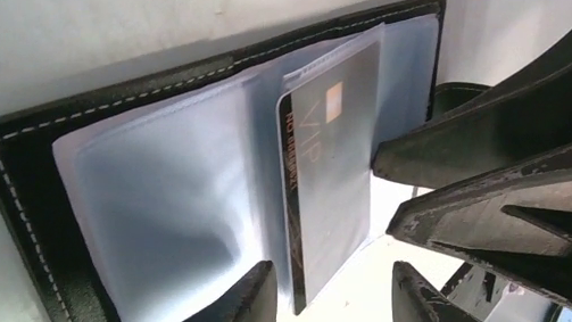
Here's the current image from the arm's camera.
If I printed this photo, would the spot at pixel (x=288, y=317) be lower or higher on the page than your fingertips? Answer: lower
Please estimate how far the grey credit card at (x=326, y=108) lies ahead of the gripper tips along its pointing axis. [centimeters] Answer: 4
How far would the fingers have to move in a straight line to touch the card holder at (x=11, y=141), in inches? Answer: 3
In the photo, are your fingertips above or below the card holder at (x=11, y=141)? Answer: below
